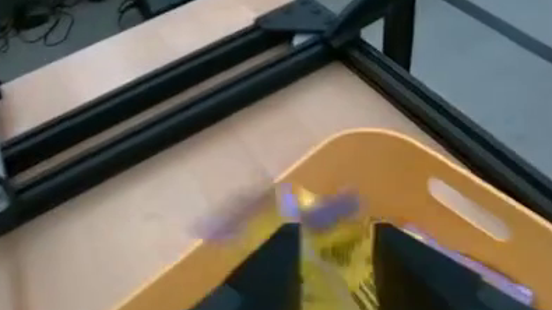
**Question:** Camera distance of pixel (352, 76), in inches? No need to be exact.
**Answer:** 15 inches

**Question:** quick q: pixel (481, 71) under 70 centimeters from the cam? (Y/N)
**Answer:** N

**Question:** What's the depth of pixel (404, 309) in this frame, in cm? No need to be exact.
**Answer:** 8 centimeters

